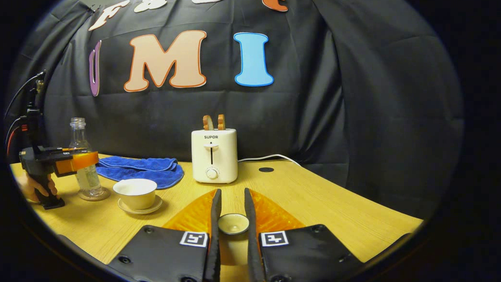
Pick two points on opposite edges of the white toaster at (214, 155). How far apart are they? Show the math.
True size ≈ 13.3 cm
Edges: (192, 156), (237, 155)
Apparent size = √((237 − 192)² + (156 − 155)²) = 45 px
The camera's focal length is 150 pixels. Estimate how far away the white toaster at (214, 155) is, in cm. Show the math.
Depth = focal length × true size ÷ apparent size = 150 × 13.3 ÷ 45 = 44.3 cm
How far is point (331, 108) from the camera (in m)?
0.623
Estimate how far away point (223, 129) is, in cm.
52.0
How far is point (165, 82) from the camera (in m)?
0.614
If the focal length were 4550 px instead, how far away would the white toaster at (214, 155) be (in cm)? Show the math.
Depth = focal length × true size ÷ apparent size = 4550 × 13.3 ÷ 45 = 1344.8 cm
